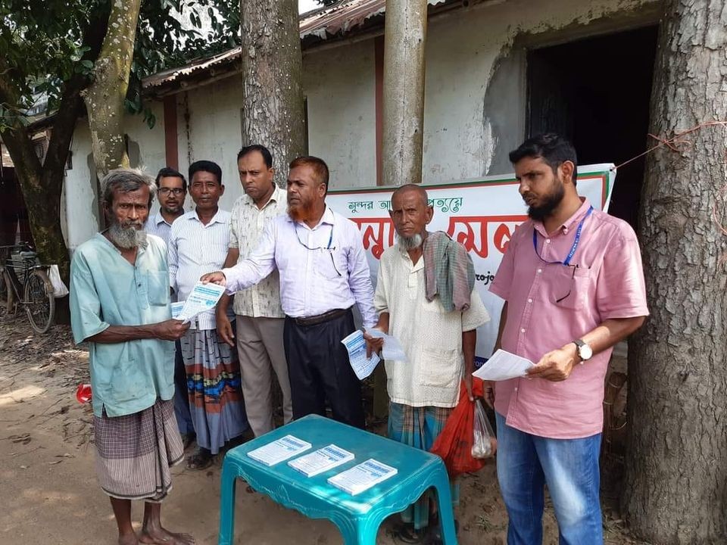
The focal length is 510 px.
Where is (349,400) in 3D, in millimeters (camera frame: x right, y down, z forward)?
(-77, 701, 2799)

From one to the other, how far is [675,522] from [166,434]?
2433mm

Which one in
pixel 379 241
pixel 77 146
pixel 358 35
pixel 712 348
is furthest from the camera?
pixel 77 146

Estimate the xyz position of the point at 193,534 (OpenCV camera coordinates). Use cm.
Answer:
(-90, 139, 271)

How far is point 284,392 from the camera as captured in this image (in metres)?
3.07

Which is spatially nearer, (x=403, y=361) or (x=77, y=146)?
(x=403, y=361)

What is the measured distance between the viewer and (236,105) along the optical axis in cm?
648

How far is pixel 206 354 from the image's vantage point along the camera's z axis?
3188mm

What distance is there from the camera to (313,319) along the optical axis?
2.71 meters

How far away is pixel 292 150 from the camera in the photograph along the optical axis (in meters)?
3.65

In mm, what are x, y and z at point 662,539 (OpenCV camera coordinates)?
(1394, 1246, 2377)

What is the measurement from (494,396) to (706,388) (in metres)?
0.96

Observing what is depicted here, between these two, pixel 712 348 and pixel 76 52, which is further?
pixel 76 52

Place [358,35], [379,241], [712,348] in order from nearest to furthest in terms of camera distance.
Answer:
[712,348] < [379,241] < [358,35]

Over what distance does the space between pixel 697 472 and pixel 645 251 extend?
101 centimetres

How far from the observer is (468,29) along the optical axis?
14.1 ft

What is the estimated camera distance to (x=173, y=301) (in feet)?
11.3

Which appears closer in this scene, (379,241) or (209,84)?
(379,241)

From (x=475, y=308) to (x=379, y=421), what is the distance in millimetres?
1779

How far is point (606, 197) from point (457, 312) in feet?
2.90

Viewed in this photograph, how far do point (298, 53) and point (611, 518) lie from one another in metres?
3.52

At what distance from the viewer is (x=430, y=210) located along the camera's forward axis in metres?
2.37

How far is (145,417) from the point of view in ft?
7.93
